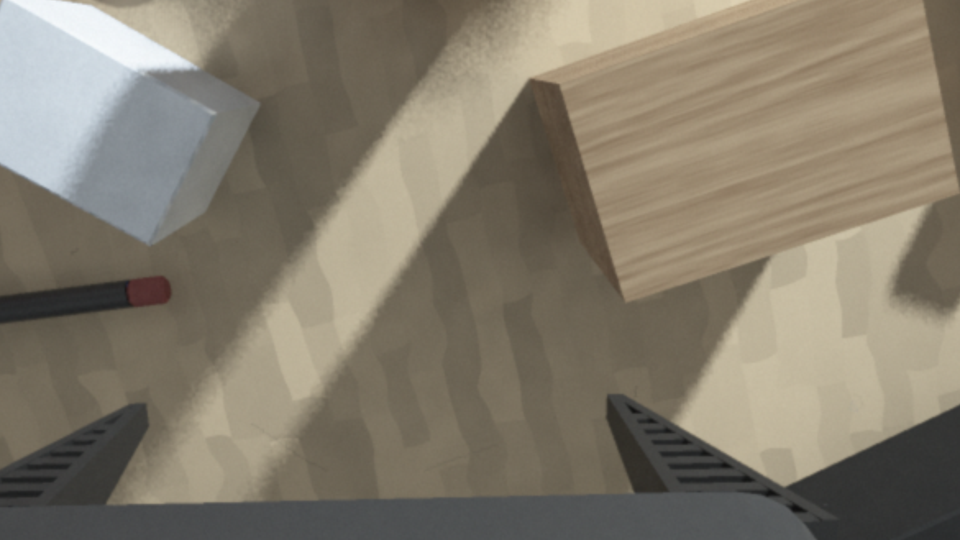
- I need to center on the pen near <46, 304>. Shift left or right?
(A) left
(B) right
- A
- Along the approach vector, what's the offset from the TCP to the pen near <46, 304>?
(A) 5.7 in
(B) 3.0 in
(C) 1.5 in
- B
- How far is the block near <99, 115> laterally from where the fingertips are?
(A) left: 2.3 in
(B) right: 2.3 in
- A
